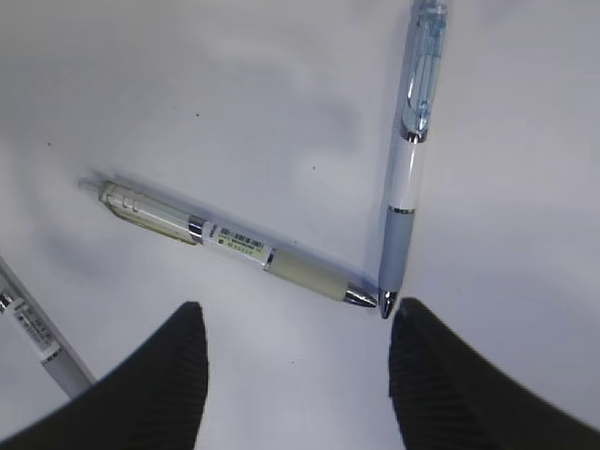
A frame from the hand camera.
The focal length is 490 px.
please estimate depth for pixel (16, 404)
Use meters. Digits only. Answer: 0.284
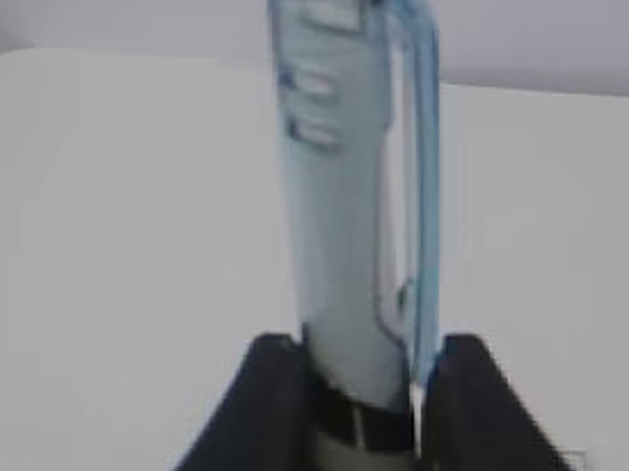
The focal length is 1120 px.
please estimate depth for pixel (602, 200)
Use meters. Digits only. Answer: 0.646
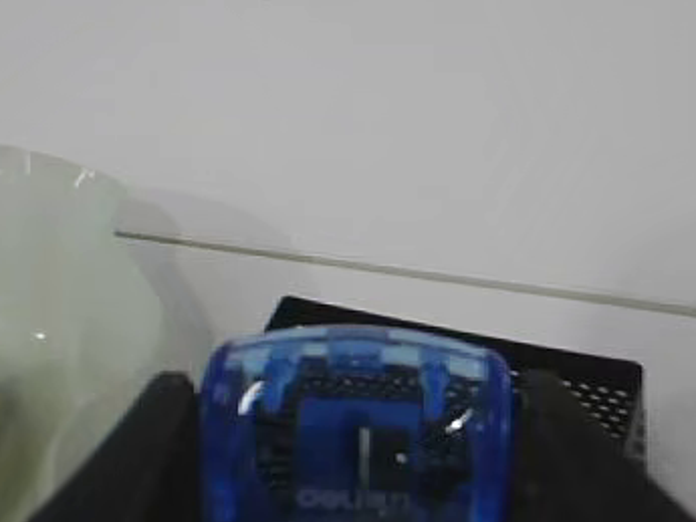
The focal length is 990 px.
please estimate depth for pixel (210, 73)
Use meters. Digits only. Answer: 0.454
